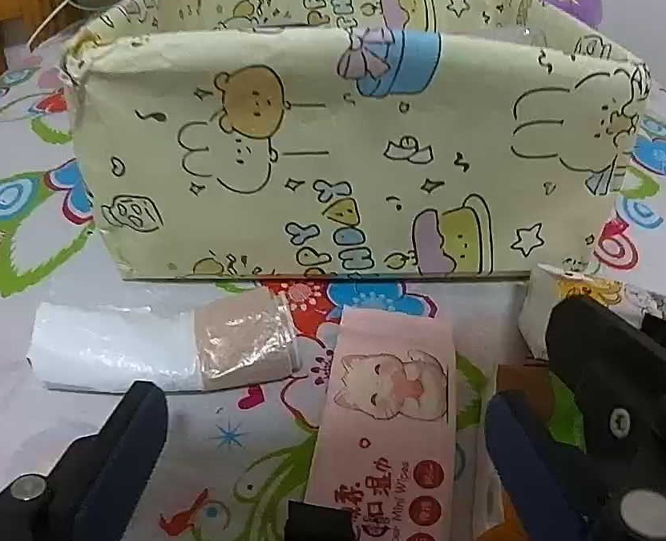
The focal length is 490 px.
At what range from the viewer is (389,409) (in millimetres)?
142

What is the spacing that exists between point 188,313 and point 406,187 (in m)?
0.08

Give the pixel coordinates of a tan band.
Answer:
(245,338)

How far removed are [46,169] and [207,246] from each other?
0.16m

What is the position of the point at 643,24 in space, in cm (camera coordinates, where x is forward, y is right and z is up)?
(58.6, 48.8, 37.8)

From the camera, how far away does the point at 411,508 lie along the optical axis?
0.12m

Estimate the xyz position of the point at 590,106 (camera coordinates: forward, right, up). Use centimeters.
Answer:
(13.8, 8.4, 5.3)

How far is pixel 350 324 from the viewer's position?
0.17 metres

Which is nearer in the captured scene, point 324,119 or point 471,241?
point 324,119

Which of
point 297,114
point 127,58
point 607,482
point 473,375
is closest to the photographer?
point 607,482

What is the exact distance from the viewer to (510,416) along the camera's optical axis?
3.70 inches

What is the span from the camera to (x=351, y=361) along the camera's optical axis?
0.15 m

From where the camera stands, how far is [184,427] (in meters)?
0.14

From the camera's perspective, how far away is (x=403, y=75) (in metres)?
0.13

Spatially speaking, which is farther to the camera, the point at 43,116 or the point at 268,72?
the point at 43,116

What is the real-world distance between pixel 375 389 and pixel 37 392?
0.12 m

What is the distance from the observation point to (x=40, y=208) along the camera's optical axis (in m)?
0.23

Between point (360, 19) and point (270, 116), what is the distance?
0.499 feet

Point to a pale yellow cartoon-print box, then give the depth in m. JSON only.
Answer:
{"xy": [351, 147], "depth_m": 0.148}
